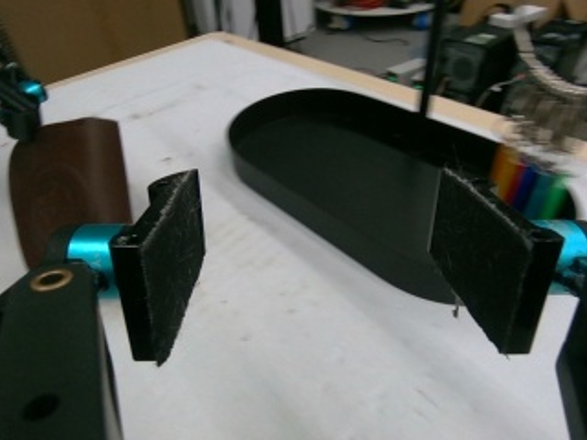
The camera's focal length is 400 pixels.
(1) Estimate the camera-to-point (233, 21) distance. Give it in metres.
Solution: 1.33 metres.
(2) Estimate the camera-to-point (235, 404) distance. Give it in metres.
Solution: 0.21 metres.
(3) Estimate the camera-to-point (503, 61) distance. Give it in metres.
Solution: 1.46 metres.
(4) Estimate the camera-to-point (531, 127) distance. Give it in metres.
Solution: 0.24 metres.
